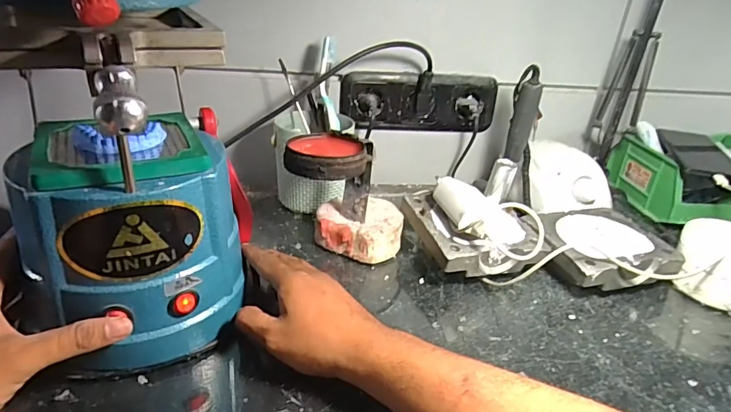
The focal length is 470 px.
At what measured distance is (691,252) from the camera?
488mm

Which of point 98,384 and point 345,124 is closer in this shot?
point 98,384

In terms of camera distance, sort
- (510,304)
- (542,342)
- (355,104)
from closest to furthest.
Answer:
(542,342) < (510,304) < (355,104)

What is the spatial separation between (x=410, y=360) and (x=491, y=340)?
0.428 feet

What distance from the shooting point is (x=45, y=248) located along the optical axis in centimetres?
31.1

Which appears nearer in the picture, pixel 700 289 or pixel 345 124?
pixel 700 289

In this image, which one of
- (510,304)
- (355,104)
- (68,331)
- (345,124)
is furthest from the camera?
(355,104)

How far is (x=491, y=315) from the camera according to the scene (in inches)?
17.63

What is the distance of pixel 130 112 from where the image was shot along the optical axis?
0.239 metres

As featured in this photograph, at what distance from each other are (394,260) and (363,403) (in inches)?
7.69

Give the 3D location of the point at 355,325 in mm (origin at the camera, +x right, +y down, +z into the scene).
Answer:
(-7, 88, 349)

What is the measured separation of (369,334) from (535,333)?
17.7 centimetres

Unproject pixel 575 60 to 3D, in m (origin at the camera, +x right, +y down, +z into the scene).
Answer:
(0.315, -0.218, 0.708)

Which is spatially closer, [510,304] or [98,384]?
[98,384]

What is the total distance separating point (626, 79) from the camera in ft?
2.090

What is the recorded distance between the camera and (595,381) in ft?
1.254

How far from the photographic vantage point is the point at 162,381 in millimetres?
355

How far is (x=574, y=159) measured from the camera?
2.066 feet

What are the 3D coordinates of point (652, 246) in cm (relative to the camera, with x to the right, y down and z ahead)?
(30.4, 4.3, 50.0)

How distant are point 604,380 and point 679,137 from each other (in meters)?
0.501

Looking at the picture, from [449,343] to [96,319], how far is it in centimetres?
27.5

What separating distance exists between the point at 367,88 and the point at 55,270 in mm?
443

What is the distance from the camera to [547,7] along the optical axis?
71.4cm
